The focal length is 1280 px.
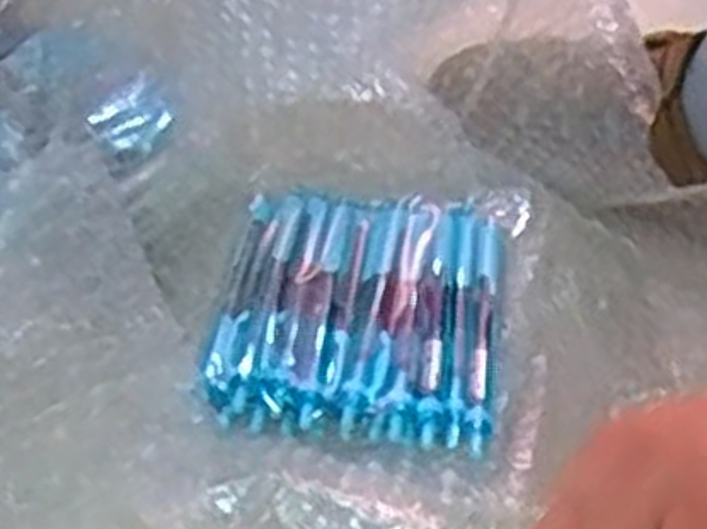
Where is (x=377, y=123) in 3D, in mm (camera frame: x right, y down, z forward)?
(12, -71, 643)

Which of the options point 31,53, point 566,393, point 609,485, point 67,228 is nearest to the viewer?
point 609,485

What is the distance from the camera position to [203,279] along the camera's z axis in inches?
24.51

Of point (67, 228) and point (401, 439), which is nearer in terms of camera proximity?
point (67, 228)

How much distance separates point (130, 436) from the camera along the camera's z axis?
44.2 cm

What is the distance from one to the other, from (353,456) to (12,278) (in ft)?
0.62

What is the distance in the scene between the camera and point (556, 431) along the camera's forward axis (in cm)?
57.0

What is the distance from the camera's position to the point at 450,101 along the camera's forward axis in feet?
2.25

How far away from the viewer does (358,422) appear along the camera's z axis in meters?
0.55

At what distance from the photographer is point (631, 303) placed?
0.63 meters

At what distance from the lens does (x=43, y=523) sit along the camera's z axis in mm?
449

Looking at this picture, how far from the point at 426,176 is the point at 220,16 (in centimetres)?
13.8

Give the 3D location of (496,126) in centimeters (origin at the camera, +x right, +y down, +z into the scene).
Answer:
(7.4, -7.1, 65.4)

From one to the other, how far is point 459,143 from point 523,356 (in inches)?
4.96

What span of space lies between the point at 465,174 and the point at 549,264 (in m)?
0.07

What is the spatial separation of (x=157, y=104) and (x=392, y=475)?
193mm

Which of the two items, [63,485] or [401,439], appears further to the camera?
[401,439]

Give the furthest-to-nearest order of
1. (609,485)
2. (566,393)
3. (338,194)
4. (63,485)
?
(338,194)
(566,393)
(63,485)
(609,485)

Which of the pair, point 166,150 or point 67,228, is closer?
point 67,228

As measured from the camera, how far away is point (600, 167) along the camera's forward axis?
60.6cm

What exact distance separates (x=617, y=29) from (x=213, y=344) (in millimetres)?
245

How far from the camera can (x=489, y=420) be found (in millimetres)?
555

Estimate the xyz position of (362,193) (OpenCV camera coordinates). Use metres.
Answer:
(0.004, -0.037, 0.653)
